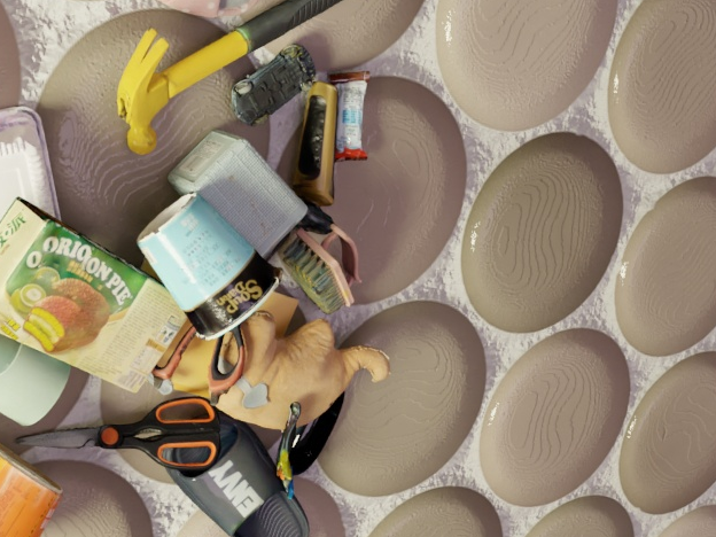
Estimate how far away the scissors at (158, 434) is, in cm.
116.5
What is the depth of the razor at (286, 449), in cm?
120.4
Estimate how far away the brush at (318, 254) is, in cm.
118.3
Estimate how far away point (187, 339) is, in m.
1.131
